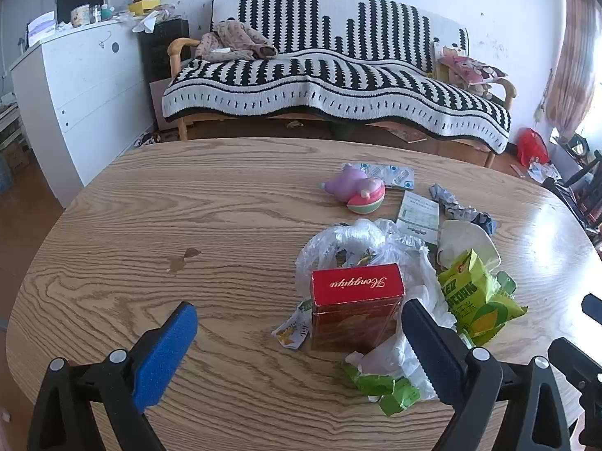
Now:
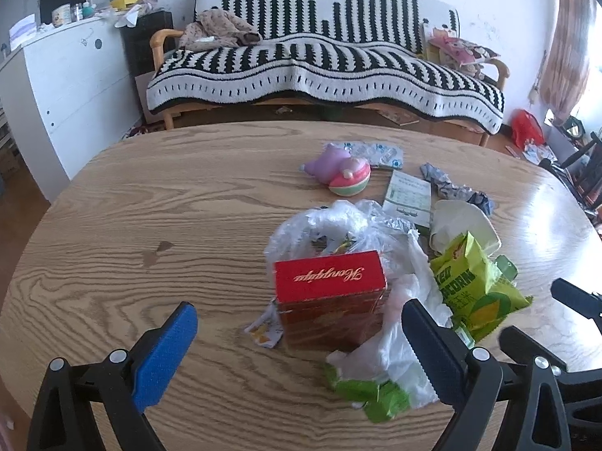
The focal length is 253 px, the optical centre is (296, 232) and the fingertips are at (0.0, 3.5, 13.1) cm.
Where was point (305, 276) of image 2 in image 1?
[338, 283]
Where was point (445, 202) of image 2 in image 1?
[452, 222]
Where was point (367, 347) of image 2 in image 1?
[384, 347]
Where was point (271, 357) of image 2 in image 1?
[294, 357]
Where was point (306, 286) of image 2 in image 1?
[340, 291]
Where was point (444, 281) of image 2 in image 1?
[449, 293]
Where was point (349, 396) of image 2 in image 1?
[366, 390]
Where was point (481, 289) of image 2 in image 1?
[482, 299]
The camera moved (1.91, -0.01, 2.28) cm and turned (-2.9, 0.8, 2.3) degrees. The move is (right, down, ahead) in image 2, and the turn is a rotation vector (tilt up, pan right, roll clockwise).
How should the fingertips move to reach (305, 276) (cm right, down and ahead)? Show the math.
In image 1: (338, 283)
Lens distortion: small
With the camera's turn undone = (338, 283) rotated by (2.9, -0.8, -2.3) degrees = (336, 268)
Shift in x = 336 - 305 = 31 px
Pixels from centre = 336 - 296 = 40 px
Depth = (focal length * move right - pixels from centre * move ahead) / shift = (253 * 1.91 - 40 * 2.28) / 31 = (483.23 - 91.2) / 31 = 392.03 / 31 = 12.6 cm
Right of the camera = (x - centre x) * depth / focal length = (305 - 296) * 12.6 / 253 = 0.4 cm
Down from the camera = (y - centre y) * depth / focal length = (276 - 232) * 12.6 / 253 = 2.2 cm
From the fingertips = (right, down, depth) - fingertips = (0.4, 2.2, 12.6) - (0.0, 3.5, 13.1) = (0.4, -1.3, -0.5) cm
Between the fingers? maybe
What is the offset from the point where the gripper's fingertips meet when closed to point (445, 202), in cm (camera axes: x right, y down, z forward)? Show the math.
In image 1: (452, 222)
Lens distortion: too large to triangulate
Depth ≈ 22.2 cm
Right of the camera ≈ 15.1 cm
Down from the camera ≈ -3.0 cm
From the fingertips = (right, down, depth) - fingertips = (15.1, -3.0, 22.2) - (0.0, 3.5, 13.1) = (15.1, -6.5, 9.1) cm
Between the fingers? no
